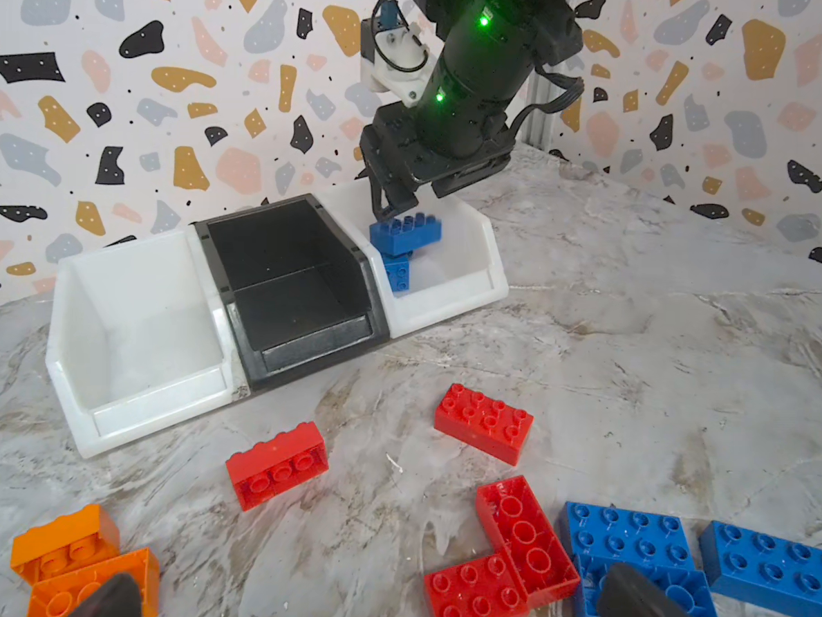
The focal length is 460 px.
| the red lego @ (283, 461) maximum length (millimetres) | 65 |
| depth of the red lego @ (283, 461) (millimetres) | 314 |
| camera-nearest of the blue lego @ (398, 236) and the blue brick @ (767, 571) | blue brick |
